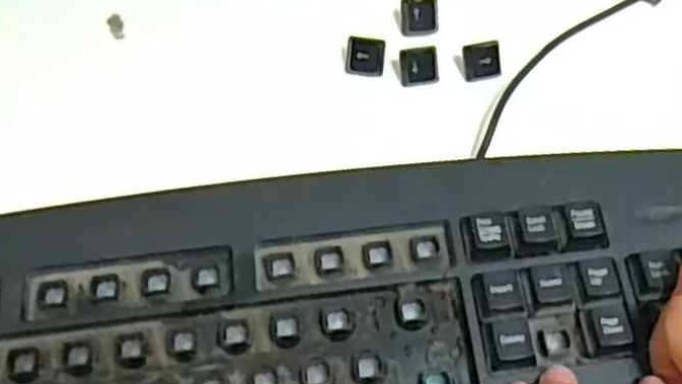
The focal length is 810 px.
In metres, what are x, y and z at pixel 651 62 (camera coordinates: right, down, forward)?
(0.149, -0.062, 0.377)

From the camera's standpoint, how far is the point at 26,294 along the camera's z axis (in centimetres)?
31.7

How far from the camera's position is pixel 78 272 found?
12.73 inches

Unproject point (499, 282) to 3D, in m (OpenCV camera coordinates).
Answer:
(0.060, 0.034, 0.305)

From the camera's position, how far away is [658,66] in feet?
1.230

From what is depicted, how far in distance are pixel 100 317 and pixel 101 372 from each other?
2.1cm

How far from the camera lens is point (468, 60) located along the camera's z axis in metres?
0.371

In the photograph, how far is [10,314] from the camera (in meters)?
0.315

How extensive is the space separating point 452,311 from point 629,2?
0.193 meters

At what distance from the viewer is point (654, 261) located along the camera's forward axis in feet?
1.006

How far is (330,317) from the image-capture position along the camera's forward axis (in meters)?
0.315

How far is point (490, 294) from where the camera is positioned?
303 mm

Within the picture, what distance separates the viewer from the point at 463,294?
31.2 cm

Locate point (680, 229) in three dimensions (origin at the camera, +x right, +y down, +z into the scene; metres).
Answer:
(0.137, 0.015, 0.319)

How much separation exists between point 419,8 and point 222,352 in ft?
0.588

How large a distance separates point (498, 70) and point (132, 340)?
0.197m
